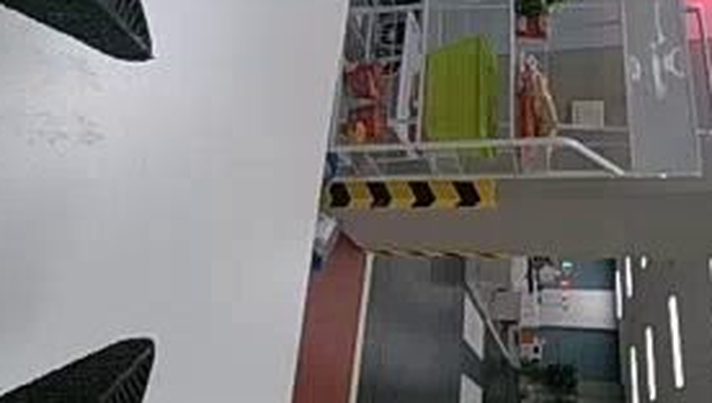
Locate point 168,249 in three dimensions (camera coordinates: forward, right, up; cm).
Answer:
(35.4, -11.7, -3.0)

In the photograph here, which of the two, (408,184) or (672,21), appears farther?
(408,184)

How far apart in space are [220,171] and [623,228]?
7.816 feet

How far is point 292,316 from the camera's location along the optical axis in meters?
0.516

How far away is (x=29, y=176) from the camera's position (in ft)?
0.861

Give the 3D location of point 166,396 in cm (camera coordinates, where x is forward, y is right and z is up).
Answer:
(35.1, -11.7, -12.1)

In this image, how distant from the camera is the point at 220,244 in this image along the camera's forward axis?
1.337ft

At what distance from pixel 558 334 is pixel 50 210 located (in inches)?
393.53

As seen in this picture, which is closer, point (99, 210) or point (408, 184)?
point (99, 210)

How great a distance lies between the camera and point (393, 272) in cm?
377.9

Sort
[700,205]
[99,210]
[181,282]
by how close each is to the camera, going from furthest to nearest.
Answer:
[700,205] > [181,282] > [99,210]

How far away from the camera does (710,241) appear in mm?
2403

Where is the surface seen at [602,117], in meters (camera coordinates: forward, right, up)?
(2.220, 0.995, 0.339)

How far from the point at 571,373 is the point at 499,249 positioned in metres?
7.497

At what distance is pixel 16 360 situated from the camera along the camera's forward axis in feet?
0.838

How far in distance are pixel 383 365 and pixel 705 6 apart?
8.600ft

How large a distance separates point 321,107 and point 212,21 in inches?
7.71

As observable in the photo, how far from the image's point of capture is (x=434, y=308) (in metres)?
4.914

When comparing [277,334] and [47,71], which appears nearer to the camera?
[47,71]

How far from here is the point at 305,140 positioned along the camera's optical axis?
21.45 inches

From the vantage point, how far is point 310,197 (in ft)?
1.819

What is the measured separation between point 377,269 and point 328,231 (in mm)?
1209

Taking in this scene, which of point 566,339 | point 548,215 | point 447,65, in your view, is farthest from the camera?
point 566,339
